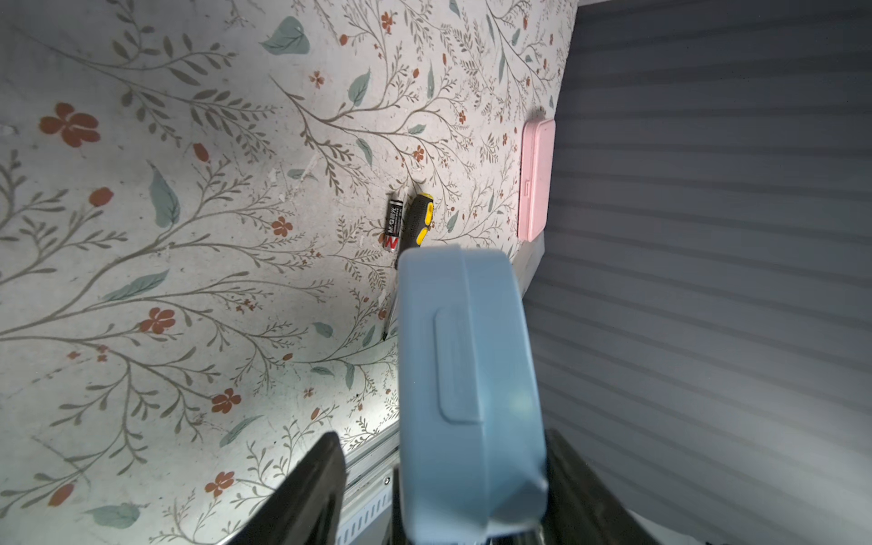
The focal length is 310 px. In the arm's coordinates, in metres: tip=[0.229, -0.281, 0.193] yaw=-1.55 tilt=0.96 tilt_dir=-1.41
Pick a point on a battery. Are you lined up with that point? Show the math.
Battery: at (395, 205)
Spot straight below the gripper: (205, 301)
Offset right in the image ≈ 0.160 m
Offset up in the image ≈ 0.036 m
Image right, in the arm's axes = (cos(yaw), sin(yaw)) = (cos(-1.55), sin(-1.55)) = (0.021, -1.000)
Image up, in the arm's axes = (-sin(yaw), cos(yaw)) = (1.000, 0.021)
Move = offset right * image right + offset up * image up = 0.160 * (0.021, -1.000) + 0.036 * (1.000, 0.021) = (0.039, -0.159) m
Target = tip + move = (0.229, -0.281) + (0.039, -0.159) = (0.268, -0.440) m
Length of the move = sqrt(0.039^2 + (-0.159)^2) = 0.164 m
Lined up (within 0.02 m)? 0.164 >= 0.02, so no
